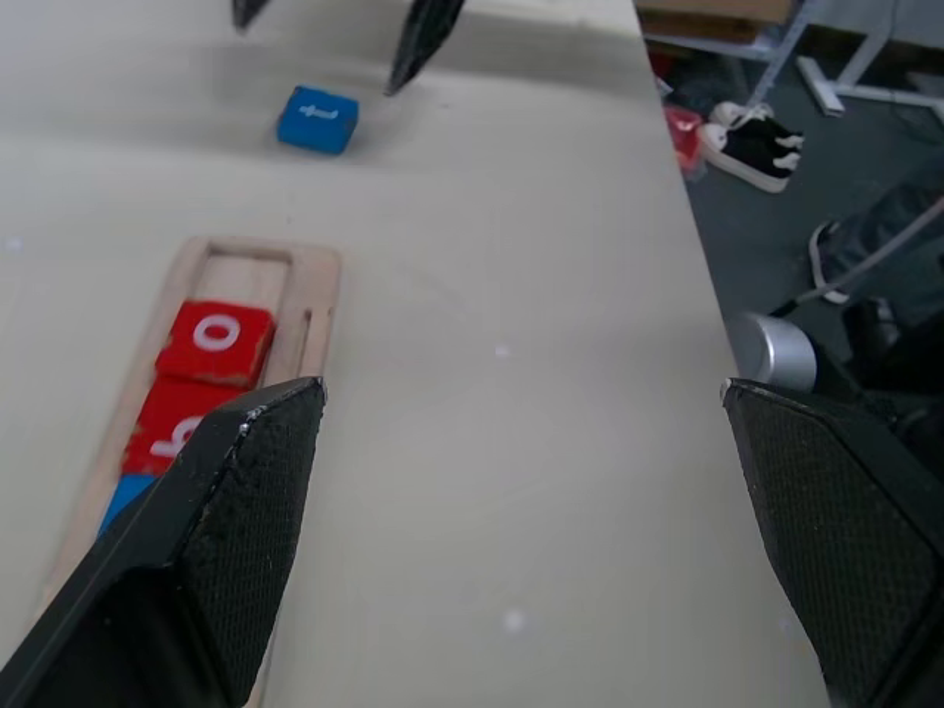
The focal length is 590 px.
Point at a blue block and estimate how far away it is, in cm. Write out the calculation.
Location: (319, 121)
Endpoints: (285, 111), (353, 130)
Size in pixels = sqrt((353 - 285)**2 + (130 - 111)**2) = 71 px
Actual size ~ 3.0 cm
Depth = focal length * actual size / size in pixels = 590 * 3.0 / 71 = 24.9 cm
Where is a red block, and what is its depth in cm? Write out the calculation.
Location: (217, 342)
Endpoints: (171, 335), (265, 351)
Size in pixels = sqrt((265 - 171)**2 + (351 - 335)**2) = 95 px
Actual size ~ 3.1 cm
Depth = focal length * actual size / size in pixels = 590 * 3.1 / 95 = 19.3 cm
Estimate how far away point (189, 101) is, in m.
0.266
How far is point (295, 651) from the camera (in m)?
0.151
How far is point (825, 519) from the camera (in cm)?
7.2
